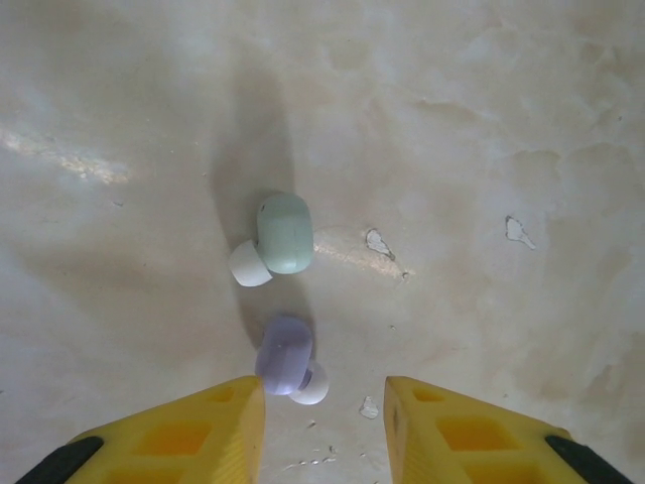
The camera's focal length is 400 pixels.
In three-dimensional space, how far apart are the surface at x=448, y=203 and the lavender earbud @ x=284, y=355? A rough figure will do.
approximately 3 inches
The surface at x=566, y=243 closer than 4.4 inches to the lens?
no
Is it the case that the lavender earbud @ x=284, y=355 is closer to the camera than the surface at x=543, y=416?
yes
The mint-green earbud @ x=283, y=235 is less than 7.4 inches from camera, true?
yes
